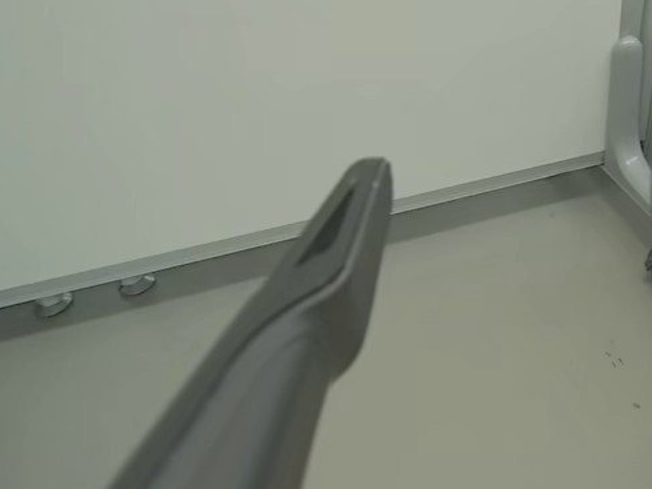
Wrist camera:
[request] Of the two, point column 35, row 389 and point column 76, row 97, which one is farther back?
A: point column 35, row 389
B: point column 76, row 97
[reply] A
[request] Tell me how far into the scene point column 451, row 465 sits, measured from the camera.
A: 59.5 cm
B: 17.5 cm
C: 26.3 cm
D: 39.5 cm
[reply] A
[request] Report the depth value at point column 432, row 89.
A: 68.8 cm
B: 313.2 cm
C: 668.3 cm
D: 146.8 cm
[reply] A
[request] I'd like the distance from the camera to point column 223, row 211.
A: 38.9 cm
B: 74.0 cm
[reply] B
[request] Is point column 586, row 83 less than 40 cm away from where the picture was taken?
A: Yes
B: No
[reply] B
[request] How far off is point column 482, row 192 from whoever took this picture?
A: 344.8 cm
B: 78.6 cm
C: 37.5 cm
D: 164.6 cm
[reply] B
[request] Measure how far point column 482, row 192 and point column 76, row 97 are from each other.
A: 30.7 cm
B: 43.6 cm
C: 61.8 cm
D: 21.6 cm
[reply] B
